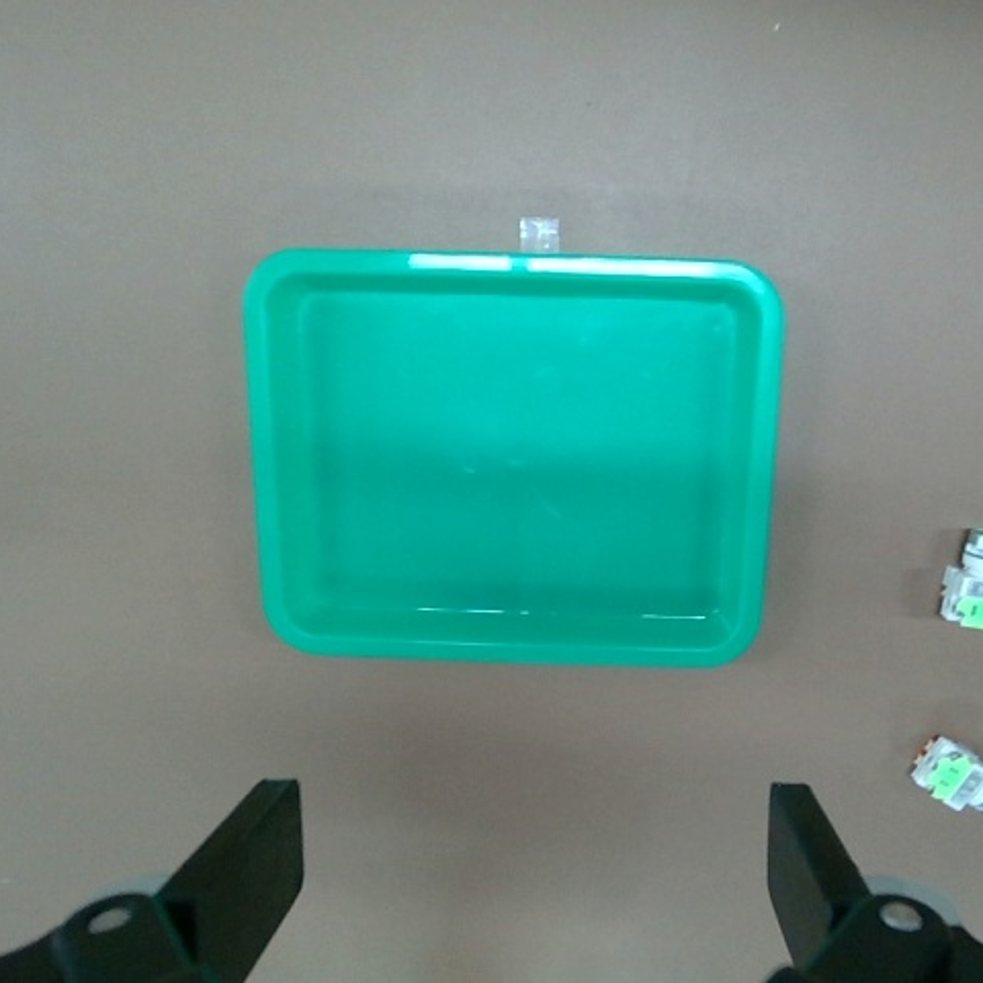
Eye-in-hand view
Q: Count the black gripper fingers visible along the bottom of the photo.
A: There are two black gripper fingers.
Q: Please find the distance between the green tray at (521,463) and the gripper's fingertips. In centimetres, please.
A: approx. 38.4 centimeters
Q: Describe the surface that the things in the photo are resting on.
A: They are resting on a plain, flat, brownish-grey surface.
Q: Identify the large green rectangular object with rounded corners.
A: It is an empty, shallow plastic tray.
Q: How far away along the pointing direction is the spot at (537,230) from the gripper fingertips, in centimetres?
A: approx. 35.7 centimeters
